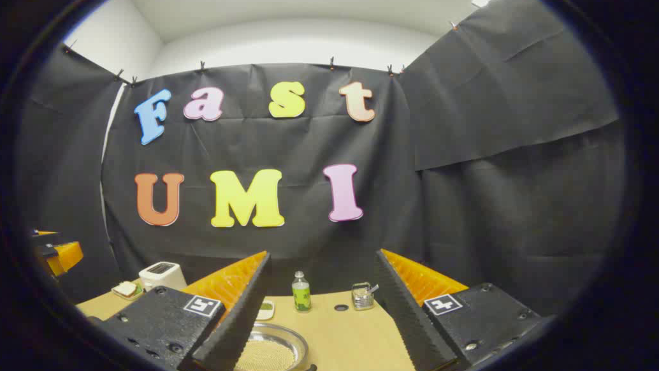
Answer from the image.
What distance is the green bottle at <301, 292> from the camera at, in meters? 0.636 m.
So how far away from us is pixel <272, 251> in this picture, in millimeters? 924 mm.
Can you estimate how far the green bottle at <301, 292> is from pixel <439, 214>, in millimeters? 699 mm.
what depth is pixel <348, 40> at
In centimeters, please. 132.9 cm.
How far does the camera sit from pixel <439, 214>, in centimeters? 84.5 cm.
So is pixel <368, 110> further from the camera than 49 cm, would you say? Yes.
